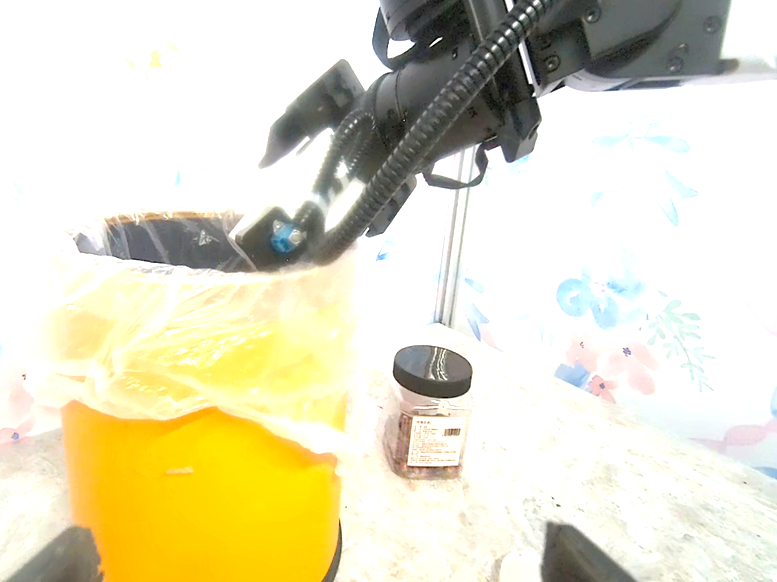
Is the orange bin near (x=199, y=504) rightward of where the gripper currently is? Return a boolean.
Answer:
false
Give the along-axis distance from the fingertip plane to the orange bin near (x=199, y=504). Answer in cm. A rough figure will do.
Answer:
14 cm
